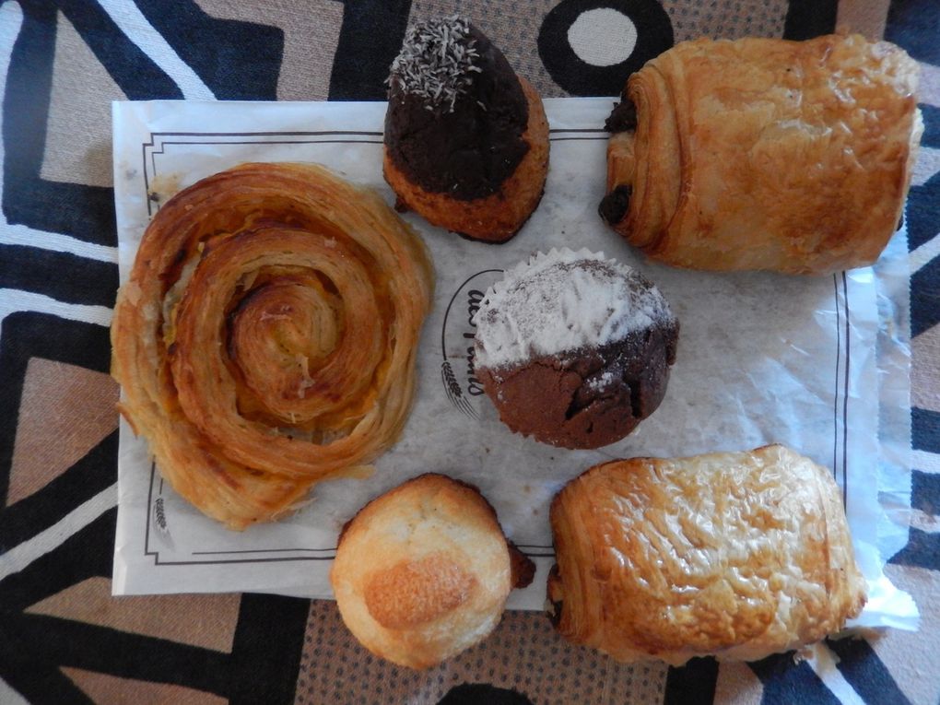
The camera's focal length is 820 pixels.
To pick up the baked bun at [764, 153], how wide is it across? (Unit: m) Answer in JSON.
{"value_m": 0.078}
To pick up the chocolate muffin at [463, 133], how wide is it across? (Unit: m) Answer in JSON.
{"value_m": 0.054}
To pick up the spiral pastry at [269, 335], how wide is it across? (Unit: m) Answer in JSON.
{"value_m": 0.113}
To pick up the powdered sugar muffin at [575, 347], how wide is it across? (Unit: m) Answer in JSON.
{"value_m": 0.064}
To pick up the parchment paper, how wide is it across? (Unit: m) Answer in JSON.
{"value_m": 0.196}
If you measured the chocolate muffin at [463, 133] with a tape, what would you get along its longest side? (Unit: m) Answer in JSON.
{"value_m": 0.075}
